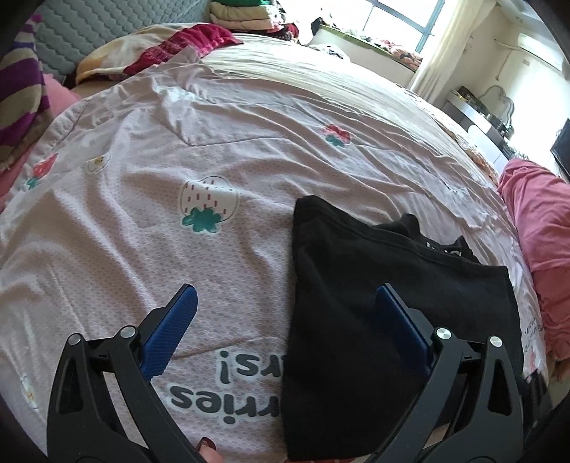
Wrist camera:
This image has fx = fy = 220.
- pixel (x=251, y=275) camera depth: 0.175 meters
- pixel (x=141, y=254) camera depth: 0.157 meters
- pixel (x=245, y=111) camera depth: 0.313 meters
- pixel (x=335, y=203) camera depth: 0.250 meters
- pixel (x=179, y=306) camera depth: 0.090 meters
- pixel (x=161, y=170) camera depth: 0.206 meters
